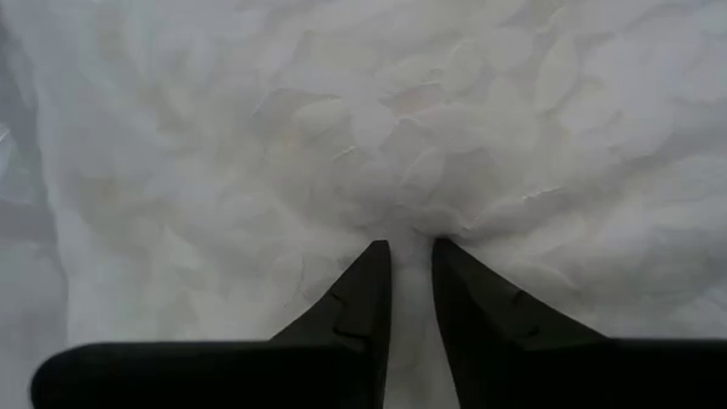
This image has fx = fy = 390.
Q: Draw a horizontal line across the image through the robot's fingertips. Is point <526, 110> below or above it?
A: above
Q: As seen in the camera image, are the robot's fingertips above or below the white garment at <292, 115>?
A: below
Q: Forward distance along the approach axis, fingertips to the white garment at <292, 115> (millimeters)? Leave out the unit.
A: 17
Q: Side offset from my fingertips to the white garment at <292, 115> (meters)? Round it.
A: left 0.03
